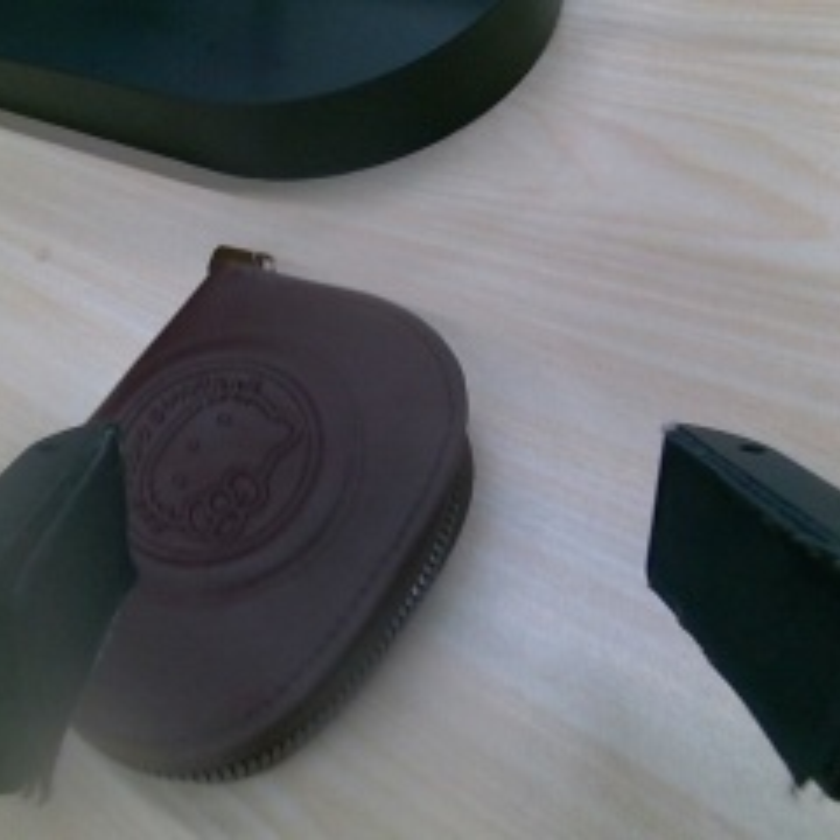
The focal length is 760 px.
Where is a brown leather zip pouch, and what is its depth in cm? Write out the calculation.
Pixel: (288, 404)
Edges: (173, 775), (339, 292)
Apparent size = √((339 - 173)² + (775 - 292)²) = 511 px
Physical size ≈ 10.7 cm
Distance from the camera = focal length × physical size / apparent size = 760 × 10.7 / 511 = 15.9 cm
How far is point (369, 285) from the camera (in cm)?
21.0
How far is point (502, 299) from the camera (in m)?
0.197
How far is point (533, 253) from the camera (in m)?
0.201
